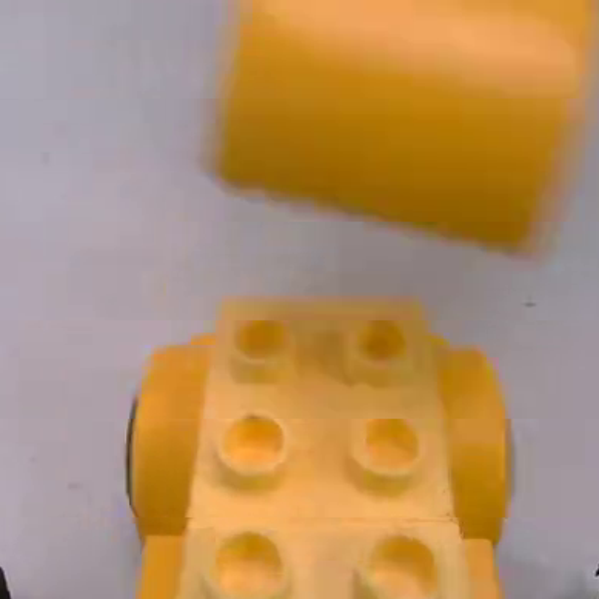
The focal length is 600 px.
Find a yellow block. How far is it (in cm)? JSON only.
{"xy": [431, 114], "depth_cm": 5.8}
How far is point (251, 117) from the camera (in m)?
0.061
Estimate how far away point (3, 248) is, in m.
0.163
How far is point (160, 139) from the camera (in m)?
0.198
